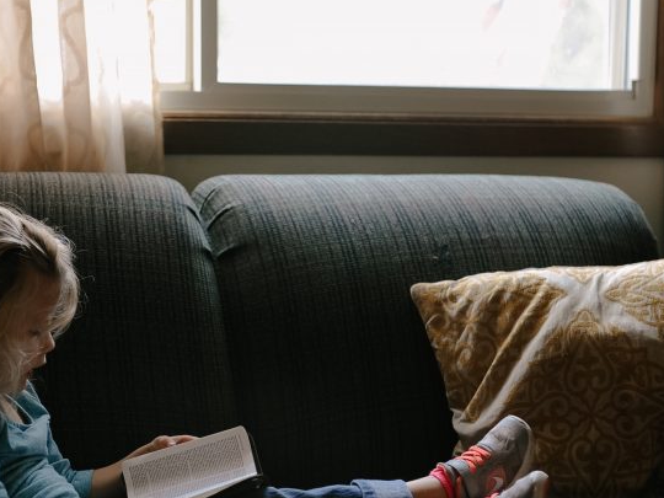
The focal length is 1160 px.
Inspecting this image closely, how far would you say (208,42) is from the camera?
2.40 m

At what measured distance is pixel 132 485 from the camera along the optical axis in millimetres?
1537

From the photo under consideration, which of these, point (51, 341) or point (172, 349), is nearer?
point (51, 341)

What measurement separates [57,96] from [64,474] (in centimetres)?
81

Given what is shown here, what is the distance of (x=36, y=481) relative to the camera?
1482mm

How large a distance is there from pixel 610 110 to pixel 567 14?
24cm

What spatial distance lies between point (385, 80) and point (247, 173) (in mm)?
427

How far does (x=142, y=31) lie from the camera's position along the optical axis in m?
2.17

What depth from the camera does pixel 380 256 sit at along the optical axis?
6.46ft

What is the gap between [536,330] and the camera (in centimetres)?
180

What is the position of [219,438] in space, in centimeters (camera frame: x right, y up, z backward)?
(-16, -26, -160)

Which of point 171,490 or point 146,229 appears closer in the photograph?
point 171,490

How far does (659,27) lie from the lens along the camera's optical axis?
2682mm

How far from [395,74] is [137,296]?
102 centimetres

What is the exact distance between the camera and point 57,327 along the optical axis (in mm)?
1577

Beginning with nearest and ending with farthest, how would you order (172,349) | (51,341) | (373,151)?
1. (51,341)
2. (172,349)
3. (373,151)

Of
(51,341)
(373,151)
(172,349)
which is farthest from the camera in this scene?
(373,151)

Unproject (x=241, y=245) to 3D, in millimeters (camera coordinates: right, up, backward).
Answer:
(-153, 6, -1949)

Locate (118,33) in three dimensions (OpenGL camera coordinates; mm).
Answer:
(-395, 397, -2152)

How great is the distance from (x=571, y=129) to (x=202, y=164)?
2.69 feet

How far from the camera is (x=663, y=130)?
8.71 feet

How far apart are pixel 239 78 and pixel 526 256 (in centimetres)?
79
